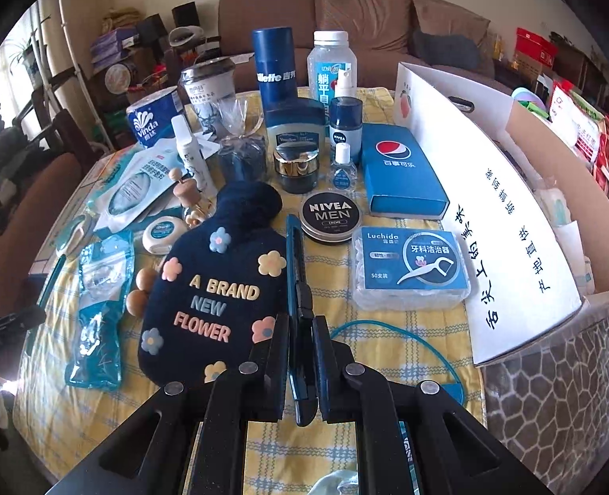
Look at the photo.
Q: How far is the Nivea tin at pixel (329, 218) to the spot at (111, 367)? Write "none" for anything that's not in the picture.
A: approx. 22.8 cm
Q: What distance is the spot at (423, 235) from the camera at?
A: approx. 17.1 cm
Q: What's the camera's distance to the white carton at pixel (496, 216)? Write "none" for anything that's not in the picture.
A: approx. 12.8 cm
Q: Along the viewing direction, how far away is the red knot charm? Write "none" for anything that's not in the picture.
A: none
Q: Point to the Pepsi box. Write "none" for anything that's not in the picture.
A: (401, 172)
